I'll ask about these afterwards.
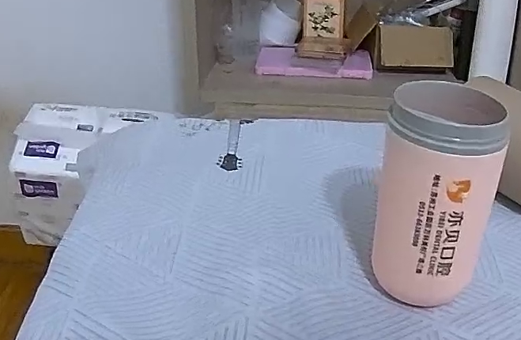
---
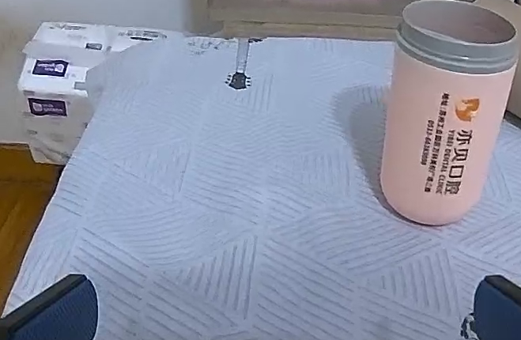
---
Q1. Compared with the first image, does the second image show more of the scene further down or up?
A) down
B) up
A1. A) down

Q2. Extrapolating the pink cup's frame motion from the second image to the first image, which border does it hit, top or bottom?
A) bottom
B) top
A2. A) bottom

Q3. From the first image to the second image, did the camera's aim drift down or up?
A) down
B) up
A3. A) down

